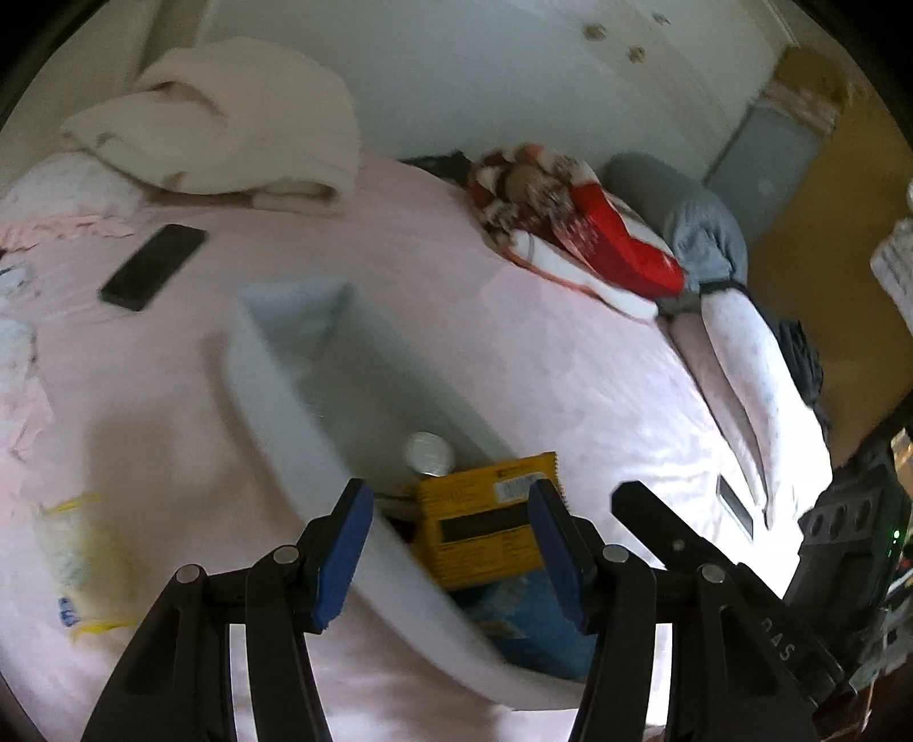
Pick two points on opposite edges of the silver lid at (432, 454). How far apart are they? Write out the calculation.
Real size ~ 3.2 cm
Edges: (404, 454), (455, 454)
Size in pixels = 455 - 404 = 51 px
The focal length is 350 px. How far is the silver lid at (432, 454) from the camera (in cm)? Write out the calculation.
Distance = focal length * real size / size in pixels = 350 * 3.2 / 51 = 22.0 cm
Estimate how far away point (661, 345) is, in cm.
78.3
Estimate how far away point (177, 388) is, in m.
0.241
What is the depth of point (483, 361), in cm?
42.9
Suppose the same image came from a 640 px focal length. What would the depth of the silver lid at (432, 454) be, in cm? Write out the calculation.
Distance = focal length * real size / size in pixels = 640 * 3.2 / 51 = 40.2 cm
